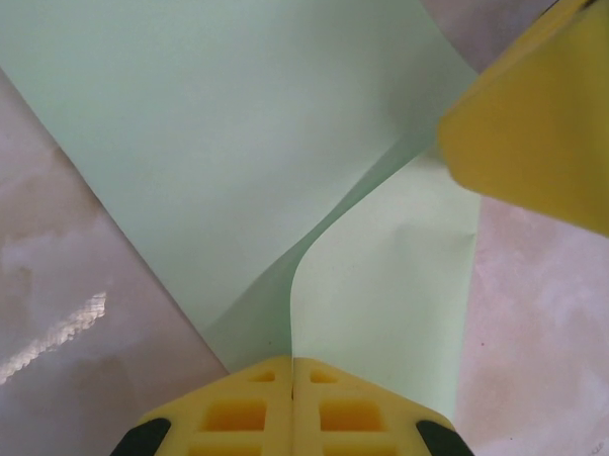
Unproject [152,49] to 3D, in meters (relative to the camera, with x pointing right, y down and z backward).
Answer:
(-0.034, -0.040, -0.088)

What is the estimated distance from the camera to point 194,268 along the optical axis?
90mm

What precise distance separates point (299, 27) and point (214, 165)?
0.041 m

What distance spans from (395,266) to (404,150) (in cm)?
3.1

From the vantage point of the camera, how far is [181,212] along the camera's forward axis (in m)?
0.089

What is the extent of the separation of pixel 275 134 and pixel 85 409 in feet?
0.244

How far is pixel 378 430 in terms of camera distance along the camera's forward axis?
6.8cm

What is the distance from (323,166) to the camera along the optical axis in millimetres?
99

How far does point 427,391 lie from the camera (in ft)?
0.343

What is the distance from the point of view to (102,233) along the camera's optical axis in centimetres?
8.4

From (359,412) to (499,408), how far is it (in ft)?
0.214

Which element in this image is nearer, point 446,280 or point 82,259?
point 82,259

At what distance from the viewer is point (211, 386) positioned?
0.075m

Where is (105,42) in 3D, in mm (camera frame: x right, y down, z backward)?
(-43, -40, -85)

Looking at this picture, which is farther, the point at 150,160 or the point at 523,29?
the point at 523,29

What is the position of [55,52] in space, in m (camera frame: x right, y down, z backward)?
(-0.053, -0.037, -0.082)

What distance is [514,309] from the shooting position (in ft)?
0.382

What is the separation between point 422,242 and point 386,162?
0.89 inches

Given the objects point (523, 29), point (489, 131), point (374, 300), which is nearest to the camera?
point (489, 131)

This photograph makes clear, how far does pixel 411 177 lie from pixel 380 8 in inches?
1.79

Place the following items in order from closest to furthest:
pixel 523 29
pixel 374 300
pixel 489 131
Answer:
pixel 489 131, pixel 374 300, pixel 523 29

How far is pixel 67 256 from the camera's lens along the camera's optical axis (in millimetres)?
82

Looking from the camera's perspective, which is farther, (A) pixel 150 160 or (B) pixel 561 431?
(B) pixel 561 431
